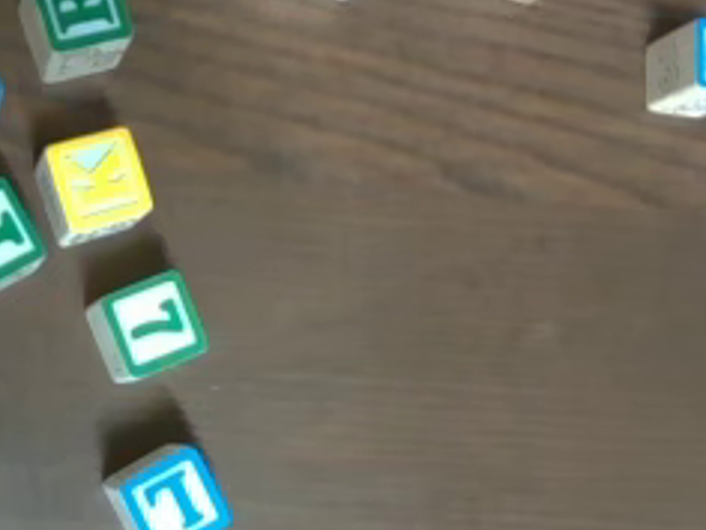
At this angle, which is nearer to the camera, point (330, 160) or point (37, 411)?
point (37, 411)

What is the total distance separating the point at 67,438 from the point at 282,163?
134 mm

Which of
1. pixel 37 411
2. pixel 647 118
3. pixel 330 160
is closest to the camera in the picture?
pixel 37 411

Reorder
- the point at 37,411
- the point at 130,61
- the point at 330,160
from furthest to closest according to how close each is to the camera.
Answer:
the point at 330,160, the point at 130,61, the point at 37,411

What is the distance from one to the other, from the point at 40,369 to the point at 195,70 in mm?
128

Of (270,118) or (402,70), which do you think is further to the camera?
(402,70)

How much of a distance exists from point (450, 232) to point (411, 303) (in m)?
0.035

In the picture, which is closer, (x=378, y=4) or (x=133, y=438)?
(x=133, y=438)

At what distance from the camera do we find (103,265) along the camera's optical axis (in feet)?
1.135

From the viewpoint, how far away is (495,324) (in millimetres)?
411

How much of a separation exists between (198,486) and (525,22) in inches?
9.57

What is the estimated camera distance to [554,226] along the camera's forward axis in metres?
0.430

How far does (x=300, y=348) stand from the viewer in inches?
14.71

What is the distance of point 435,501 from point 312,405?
0.064 m

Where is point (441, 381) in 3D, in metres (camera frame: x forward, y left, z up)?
(0.397, -0.033, -0.047)

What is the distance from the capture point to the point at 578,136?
44.1 centimetres

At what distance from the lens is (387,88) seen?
1.331 feet

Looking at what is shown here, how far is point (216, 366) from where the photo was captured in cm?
35.9

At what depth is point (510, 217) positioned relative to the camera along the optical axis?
42.1cm

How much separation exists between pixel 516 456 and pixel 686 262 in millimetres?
119

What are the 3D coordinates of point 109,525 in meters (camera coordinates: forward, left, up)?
(0.332, 0.087, -0.093)

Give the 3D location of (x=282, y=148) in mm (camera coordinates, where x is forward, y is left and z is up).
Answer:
(383, 29, 44)

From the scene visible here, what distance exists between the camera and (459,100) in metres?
0.419
